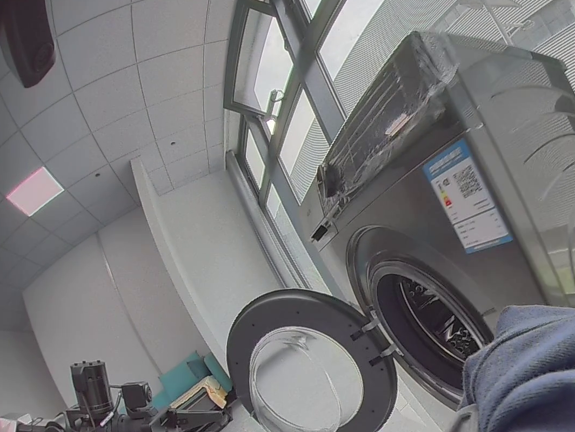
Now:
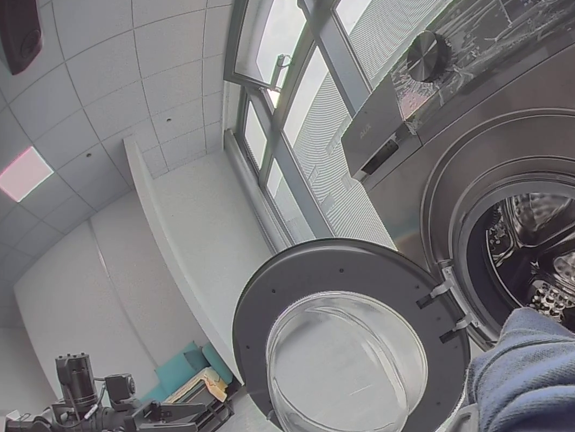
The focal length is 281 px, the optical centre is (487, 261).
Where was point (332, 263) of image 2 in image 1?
[291, 307]
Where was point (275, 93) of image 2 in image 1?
[271, 121]
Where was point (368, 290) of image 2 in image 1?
[317, 327]
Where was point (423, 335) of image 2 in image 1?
[358, 360]
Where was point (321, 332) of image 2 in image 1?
[286, 355]
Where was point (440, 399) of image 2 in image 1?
[374, 408]
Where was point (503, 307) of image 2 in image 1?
[418, 341]
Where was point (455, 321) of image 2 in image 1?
[380, 350]
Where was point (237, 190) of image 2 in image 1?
[239, 208]
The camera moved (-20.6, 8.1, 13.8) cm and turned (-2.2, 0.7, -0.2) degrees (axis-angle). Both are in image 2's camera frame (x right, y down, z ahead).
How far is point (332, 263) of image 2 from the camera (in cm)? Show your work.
In image 1: (291, 307)
Lens distortion: too large to triangulate
Depth by eye ≈ 42.2 cm
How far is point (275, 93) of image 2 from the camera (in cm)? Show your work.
In image 1: (271, 121)
Lens distortion: too large to triangulate
Depth by eye ≈ 194.2 cm
